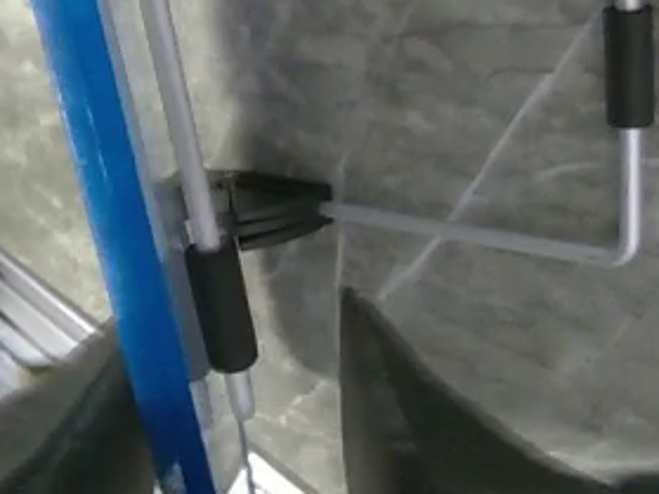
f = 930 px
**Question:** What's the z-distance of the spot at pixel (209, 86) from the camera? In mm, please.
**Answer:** 310 millimetres.

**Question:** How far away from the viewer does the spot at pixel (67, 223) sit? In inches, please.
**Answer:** 16.3 inches.

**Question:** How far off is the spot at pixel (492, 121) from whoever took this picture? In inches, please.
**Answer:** 9.5 inches.

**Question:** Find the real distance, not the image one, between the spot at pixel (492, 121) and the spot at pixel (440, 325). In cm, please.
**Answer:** 7.0 centimetres.

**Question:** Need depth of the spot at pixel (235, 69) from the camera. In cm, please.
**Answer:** 29.9 centimetres.

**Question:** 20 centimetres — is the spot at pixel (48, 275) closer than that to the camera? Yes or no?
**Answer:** No.

